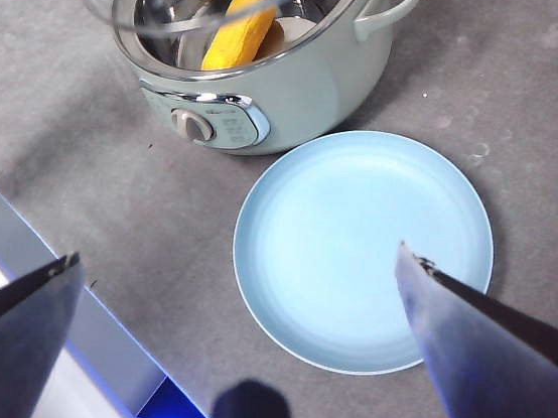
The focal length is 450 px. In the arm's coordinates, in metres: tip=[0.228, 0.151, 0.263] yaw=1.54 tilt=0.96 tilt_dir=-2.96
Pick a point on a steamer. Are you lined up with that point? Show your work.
Steamer: pixel (316, 78)
Spot straight below the gripper: (333, 383)
Error right in the image ≈ 0.019 m, ignoring height (the point only appears left of the landing spot because of the viewpoint)
Error up in the image ≈ 0.205 m
Image right, in the arm's axes = (cos(yaw), sin(yaw)) = (cos(1.54), sin(1.54)) = (0.031, 1.000)
Image up, in the arm's axes = (-sin(yaw), cos(yaw)) = (-1.000, 0.031)
Move = error right × image right + error up × image up = 0.019 × (0.031, 1.000) + 0.205 × (-1.000, 0.031) = (-0.204, 0.025) m
Target = tip + move = (0.228, 0.151) + (-0.204, 0.025) = (0.024, 0.176) m
Distance to move = √((-0.204)² + 0.025²) = 0.206 m
Lined up (within 0.02 m)? 0.206 ≥ 0.02, so no
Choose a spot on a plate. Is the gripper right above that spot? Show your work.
Plate: pixel (362, 250)
Spot straight below the gripper: (333, 383)
Error right in the image ≈ 0.034 m
Error up in the image ≈ 0.098 m
Image right, in the arm's axes = (cos(yaw), sin(yaw)) = (cos(1.54), sin(1.54)) = (0.031, 1.000)
Image up, in the arm's axes = (-sin(yaw), cos(yaw)) = (-1.000, 0.031)
Move = error right × image right + error up × image up = 0.034 × (0.031, 1.000) + 0.098 × (-1.000, 0.031) = (-0.097, 0.037) m
Target = tip + move = (0.228, 0.151) + (-0.097, 0.037) = (0.131, 0.188) m
Distance to move = √((-0.097)² + 0.037²) = 0.104 m
Lined up (within 0.02 m)? 0.104 ≥ 0.02, so no
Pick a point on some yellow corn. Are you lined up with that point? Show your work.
Yellow corn: pixel (238, 29)
Spot straight below the gripper: (333, 383)
Error right in the image ≈ -0.049 m
Error up in the image ≈ 0.292 m
Image right, in the arm's axes = (cos(yaw), sin(yaw)) = (cos(1.54), sin(1.54)) = (0.031, 1.000)
Image up, in the arm's axes = (-sin(yaw), cos(yaw)) = (-1.000, 0.031)
Move = error right × image right + error up × image up = -0.049 × (0.031, 1.000) + 0.292 × (-1.000, 0.031) = (-0.294, -0.040) m
Target = tip + move = (0.228, 0.151) + (-0.294, -0.040) = (-0.066, 0.111) m
Distance to move = √((-0.294)² + (-0.040)²) = 0.297 m
Lined up (within 0.02 m)? 0.297 ≥ 0.02, so no
